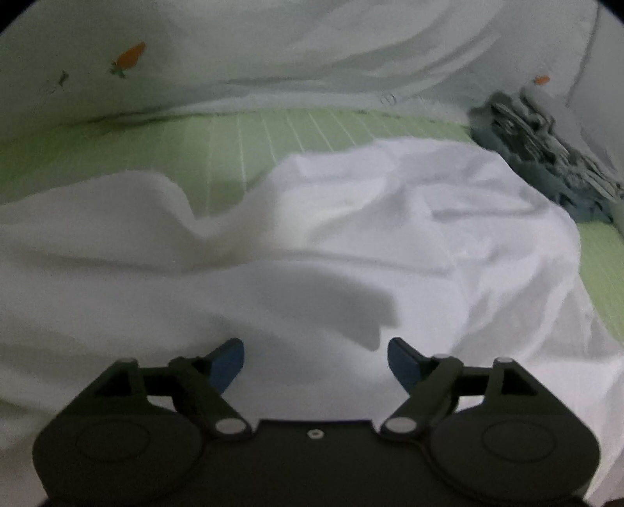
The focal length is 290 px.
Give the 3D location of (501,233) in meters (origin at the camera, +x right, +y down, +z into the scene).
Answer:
(0.206, -0.044, 0.275)

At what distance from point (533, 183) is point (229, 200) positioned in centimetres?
43.5

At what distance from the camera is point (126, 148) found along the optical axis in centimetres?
32.4

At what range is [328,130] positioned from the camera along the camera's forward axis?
384 mm

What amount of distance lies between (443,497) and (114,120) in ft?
1.730

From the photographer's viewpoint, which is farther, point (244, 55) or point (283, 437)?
point (244, 55)

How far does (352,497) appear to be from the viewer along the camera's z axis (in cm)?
3.7

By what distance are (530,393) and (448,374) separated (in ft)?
0.092

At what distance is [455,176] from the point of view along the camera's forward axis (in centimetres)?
34.3

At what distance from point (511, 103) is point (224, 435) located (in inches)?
26.01

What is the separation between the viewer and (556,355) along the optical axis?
0.632ft

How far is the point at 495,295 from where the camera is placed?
224 mm

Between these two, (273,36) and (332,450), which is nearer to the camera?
(332,450)

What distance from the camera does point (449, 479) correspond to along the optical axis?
0.038 meters

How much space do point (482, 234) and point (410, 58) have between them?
1.136 feet

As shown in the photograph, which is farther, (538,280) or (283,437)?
(538,280)

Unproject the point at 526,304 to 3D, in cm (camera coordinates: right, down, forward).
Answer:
(20.0, 3.0, 22.4)

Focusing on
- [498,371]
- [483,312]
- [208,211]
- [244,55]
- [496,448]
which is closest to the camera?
[496,448]

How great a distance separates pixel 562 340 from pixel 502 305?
0.084 m

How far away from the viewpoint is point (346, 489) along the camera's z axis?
0.039 metres

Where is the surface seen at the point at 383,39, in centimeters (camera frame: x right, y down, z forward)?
(10.6, -36.9, 34.2)

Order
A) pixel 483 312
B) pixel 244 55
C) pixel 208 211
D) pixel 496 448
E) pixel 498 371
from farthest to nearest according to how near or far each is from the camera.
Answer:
pixel 244 55 → pixel 208 211 → pixel 483 312 → pixel 498 371 → pixel 496 448

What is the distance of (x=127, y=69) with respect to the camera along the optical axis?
261mm
